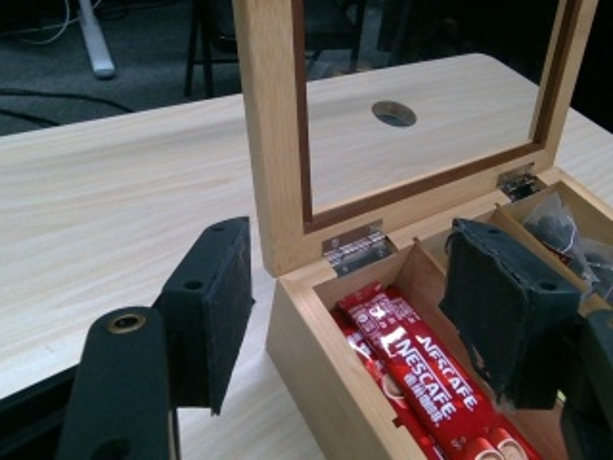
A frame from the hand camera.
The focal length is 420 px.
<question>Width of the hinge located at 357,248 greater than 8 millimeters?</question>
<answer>Yes.</answer>
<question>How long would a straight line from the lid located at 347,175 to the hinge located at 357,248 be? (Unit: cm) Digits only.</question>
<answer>3.8</answer>
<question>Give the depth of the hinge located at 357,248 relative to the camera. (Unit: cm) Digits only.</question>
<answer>21.6</answer>
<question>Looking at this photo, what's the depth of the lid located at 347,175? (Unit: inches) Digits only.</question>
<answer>8.2</answer>
